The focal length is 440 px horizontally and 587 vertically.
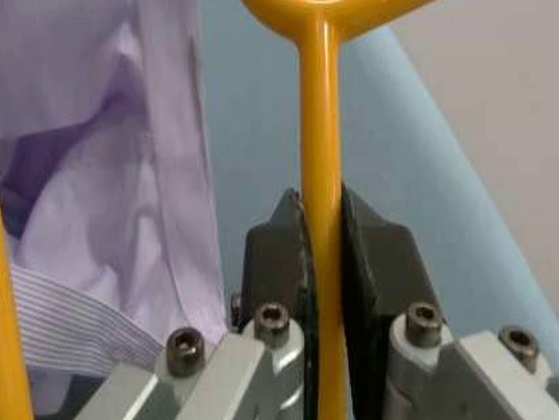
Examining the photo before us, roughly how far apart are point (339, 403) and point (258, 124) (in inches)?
15.78

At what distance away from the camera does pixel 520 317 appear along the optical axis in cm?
45.0

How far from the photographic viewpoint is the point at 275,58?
1.644ft

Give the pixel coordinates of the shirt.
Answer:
(94, 193)

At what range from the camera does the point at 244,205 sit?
1.655 feet

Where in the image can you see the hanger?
[318,101]

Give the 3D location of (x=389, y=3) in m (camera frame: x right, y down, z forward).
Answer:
(0.032, -0.046, 0.129)

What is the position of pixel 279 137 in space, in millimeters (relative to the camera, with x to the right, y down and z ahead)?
(0, -61, 498)

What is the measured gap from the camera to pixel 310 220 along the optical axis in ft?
0.413

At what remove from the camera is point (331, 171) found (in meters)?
0.127

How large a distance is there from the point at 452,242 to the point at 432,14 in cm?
24.2

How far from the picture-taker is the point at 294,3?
128mm

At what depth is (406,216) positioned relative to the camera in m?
0.469

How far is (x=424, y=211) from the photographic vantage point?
0.469 metres
